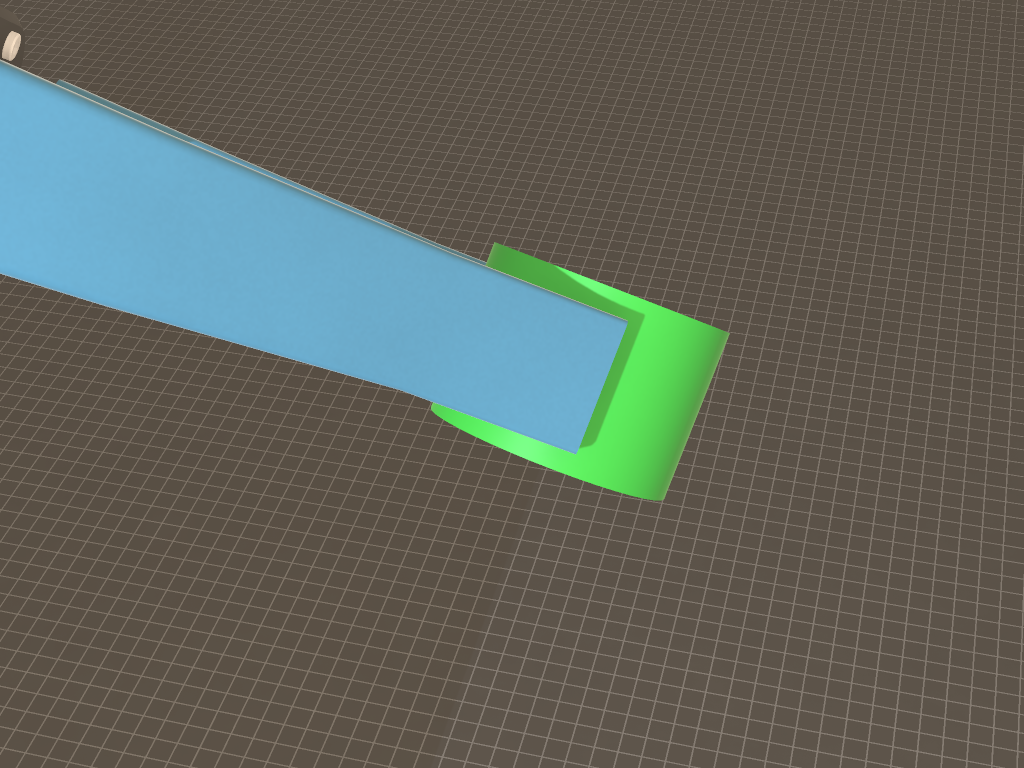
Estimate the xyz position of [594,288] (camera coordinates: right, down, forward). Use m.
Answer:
(0.013, -0.015, 0.262)

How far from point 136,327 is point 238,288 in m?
1.611

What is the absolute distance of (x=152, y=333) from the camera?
5.894ft

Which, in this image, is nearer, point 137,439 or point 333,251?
point 333,251

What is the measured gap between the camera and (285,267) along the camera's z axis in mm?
240

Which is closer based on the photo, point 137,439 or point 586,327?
point 586,327

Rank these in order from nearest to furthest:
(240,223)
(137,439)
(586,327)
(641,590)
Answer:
(240,223) → (586,327) → (641,590) → (137,439)

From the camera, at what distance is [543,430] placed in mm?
257

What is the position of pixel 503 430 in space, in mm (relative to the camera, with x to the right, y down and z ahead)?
(-1, 7, 266)

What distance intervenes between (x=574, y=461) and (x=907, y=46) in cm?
210.6

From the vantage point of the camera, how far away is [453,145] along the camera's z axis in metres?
2.078

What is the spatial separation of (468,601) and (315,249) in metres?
1.267

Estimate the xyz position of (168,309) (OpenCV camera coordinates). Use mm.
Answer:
(-48, -10, 233)

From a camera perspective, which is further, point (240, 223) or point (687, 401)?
point (687, 401)

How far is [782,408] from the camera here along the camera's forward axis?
1684mm

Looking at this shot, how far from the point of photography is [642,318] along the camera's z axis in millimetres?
263

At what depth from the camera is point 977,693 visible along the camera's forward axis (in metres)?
1.401

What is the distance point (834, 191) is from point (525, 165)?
373 mm

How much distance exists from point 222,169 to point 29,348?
63.76 inches

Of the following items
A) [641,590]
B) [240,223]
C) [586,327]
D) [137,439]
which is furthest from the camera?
[137,439]

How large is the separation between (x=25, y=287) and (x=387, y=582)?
627 mm

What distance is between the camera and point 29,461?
164.3 centimetres

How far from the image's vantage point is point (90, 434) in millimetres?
1672
